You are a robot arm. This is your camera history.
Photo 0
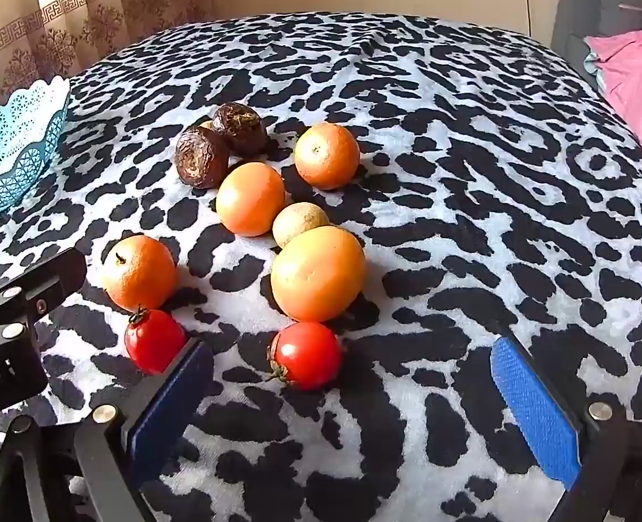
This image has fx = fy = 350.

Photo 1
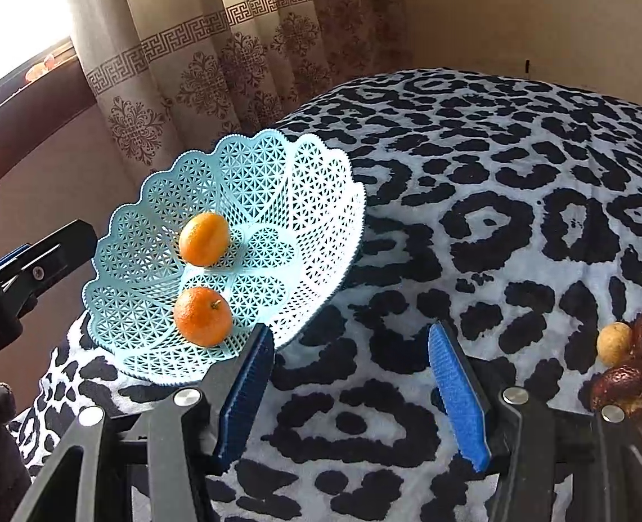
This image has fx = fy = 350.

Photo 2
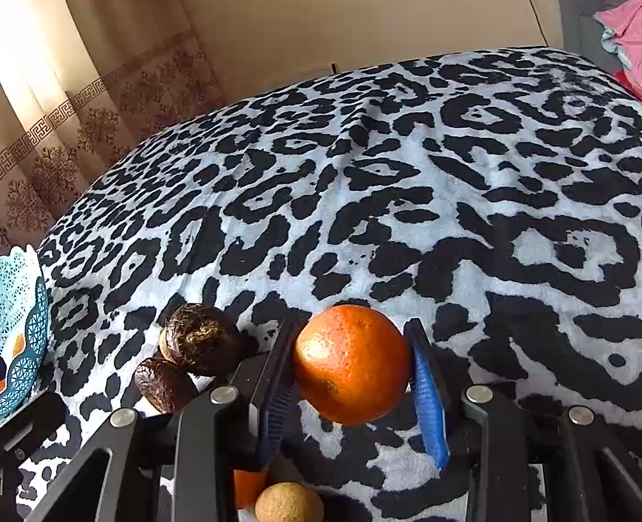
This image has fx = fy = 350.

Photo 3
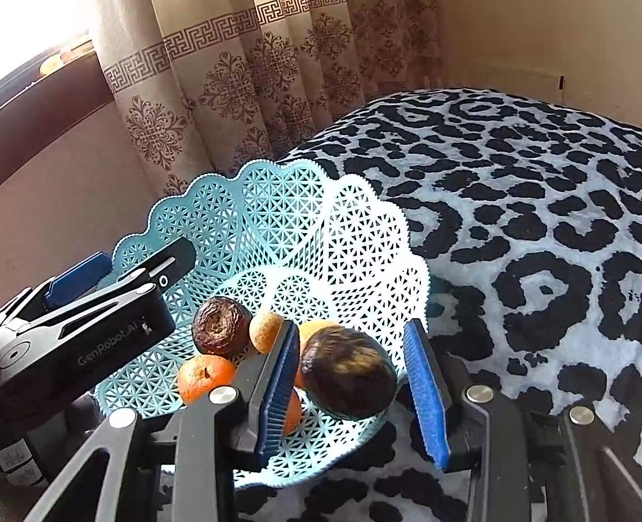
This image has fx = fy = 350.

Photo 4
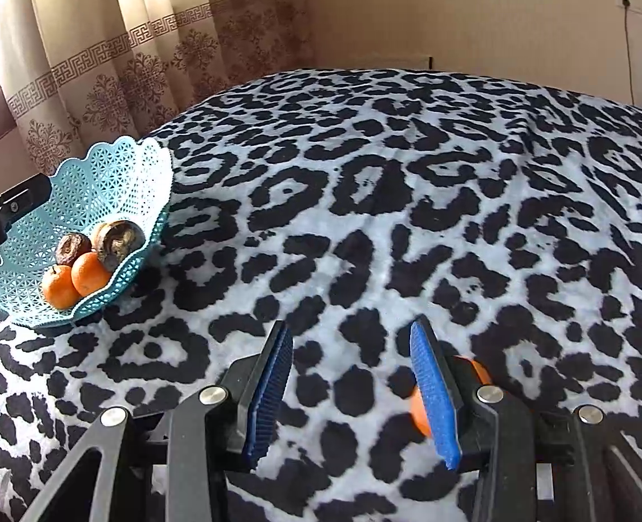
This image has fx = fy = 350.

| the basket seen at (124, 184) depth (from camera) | 316mm. |
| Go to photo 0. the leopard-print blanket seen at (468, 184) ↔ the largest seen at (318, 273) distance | 122mm. |
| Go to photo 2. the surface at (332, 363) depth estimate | 95mm. |
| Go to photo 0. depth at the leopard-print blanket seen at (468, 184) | 198mm. |
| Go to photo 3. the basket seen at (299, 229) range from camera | 256mm. |
